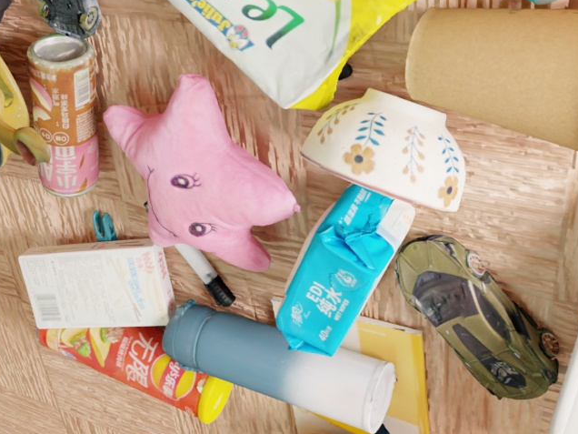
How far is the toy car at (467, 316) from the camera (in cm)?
65.8
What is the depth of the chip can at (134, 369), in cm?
89.7
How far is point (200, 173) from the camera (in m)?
0.652
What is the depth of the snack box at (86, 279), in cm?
85.0
